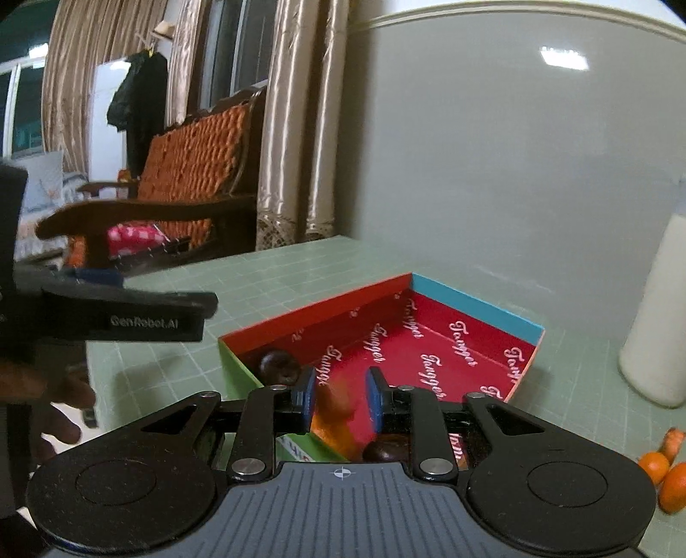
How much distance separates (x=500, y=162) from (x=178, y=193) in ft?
3.671

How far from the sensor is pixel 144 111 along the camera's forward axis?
1.648m

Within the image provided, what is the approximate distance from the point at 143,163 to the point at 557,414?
248.4 centimetres

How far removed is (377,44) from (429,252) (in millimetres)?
500

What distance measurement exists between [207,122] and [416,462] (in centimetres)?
124.6

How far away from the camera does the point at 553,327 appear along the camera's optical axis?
39.5cm

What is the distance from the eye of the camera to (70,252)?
88.4 cm

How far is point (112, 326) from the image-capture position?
113mm

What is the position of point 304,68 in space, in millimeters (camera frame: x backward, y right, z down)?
(-576, -78, -504)

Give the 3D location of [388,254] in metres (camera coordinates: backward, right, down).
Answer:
(-0.630, 0.096, -0.083)

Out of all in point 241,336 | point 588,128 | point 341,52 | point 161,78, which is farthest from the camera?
point 161,78

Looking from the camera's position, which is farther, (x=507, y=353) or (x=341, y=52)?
(x=341, y=52)

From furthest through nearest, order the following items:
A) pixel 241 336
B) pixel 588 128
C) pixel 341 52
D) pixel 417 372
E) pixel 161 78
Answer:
pixel 161 78 → pixel 341 52 → pixel 588 128 → pixel 417 372 → pixel 241 336

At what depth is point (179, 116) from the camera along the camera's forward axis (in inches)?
60.51

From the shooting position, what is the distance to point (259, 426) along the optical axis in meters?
0.072

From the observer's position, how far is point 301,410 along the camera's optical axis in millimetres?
91

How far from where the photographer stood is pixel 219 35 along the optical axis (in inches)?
54.45

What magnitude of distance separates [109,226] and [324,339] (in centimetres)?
60.0

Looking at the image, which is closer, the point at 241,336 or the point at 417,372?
the point at 241,336

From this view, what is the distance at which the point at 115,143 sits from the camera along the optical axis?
80.89 inches

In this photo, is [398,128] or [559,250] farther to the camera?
[398,128]

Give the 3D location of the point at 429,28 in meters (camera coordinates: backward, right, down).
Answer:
(-0.465, 0.183, -0.549)

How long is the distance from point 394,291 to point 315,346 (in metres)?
0.112
